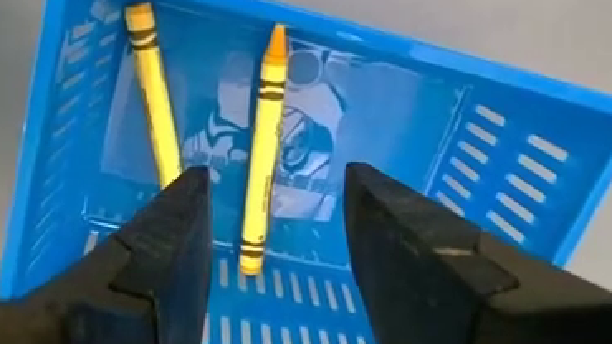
Input: What would it take, sideways and vertically, for the arm to point at the blue plastic basket @ 558,199? Use a full sentence.
Output: The gripper is lined up with the blue plastic basket @ 558,199 once it moves 8.3 cm right and 2.3 cm down.
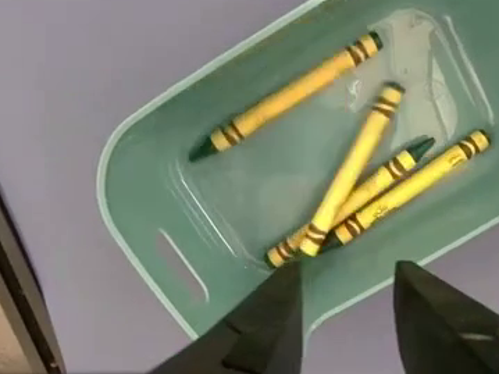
Input: What would it take, sideways and vertically, for the arm to point at the green tray @ 145,152? Use a full sentence.
Output: The gripper is lined up with the green tray @ 145,152 once it moves 7.0 cm left and 1.6 cm up.
